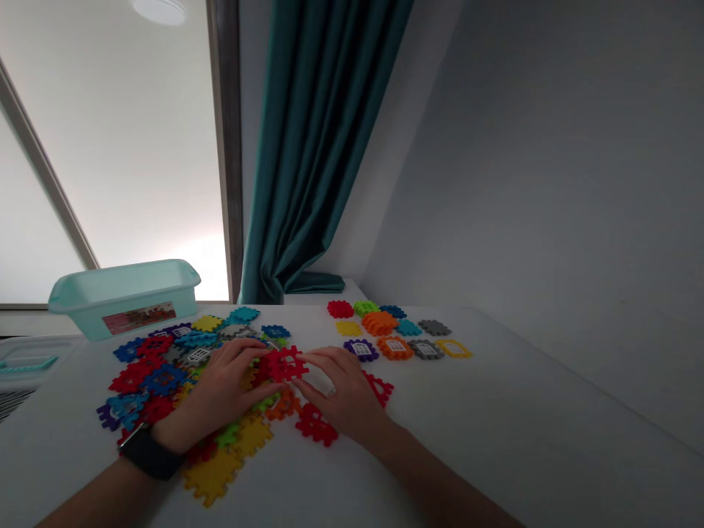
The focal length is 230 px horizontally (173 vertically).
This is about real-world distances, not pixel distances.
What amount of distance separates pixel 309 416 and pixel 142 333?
35.5 centimetres

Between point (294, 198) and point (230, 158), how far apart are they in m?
0.33

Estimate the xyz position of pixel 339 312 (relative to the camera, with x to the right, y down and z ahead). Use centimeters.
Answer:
(-3.2, 15.6, 56.5)

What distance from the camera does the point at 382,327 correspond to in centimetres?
51.7

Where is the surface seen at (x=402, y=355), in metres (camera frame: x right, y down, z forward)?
(0.089, 0.227, 0.474)

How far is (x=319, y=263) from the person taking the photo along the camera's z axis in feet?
3.98

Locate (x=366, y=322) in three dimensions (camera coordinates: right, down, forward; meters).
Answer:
(0.030, 0.172, 0.541)

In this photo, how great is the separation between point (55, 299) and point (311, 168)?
33.20 inches

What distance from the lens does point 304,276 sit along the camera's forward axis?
1221 millimetres

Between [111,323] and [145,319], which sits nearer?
[111,323]

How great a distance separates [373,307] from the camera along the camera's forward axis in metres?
0.61

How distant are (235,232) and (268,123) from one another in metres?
0.57

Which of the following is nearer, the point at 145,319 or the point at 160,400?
the point at 160,400

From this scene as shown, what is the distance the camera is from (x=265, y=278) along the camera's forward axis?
1078 millimetres

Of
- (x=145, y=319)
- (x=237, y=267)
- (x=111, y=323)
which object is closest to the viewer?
(x=111, y=323)

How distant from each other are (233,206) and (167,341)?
0.80m

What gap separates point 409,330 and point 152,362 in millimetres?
517

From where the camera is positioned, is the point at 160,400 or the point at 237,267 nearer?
the point at 160,400

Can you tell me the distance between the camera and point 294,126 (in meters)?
0.70

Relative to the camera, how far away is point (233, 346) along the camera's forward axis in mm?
277

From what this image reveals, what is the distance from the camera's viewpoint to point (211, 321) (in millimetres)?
427

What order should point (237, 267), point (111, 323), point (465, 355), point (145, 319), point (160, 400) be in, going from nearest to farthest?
point (160, 400) < point (111, 323) < point (145, 319) < point (465, 355) < point (237, 267)

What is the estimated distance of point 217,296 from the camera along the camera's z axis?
1328 millimetres
